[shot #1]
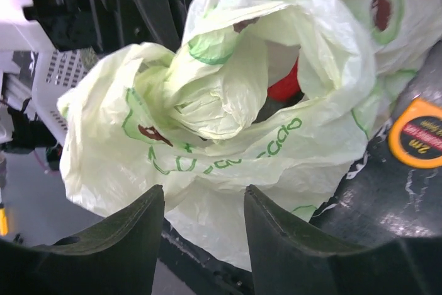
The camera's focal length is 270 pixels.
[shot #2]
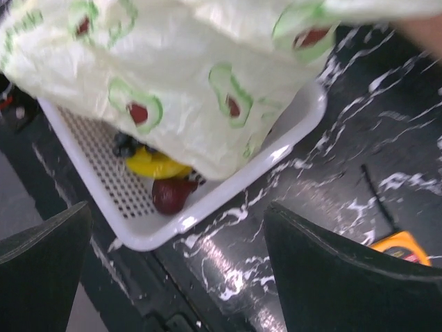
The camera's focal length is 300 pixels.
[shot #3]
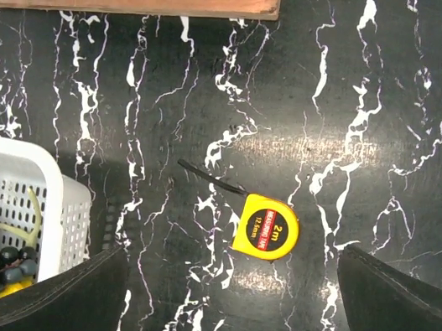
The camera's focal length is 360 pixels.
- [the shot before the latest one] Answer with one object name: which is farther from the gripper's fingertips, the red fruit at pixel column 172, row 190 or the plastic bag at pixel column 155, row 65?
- the red fruit
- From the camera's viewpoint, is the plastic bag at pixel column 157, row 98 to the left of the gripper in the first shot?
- yep
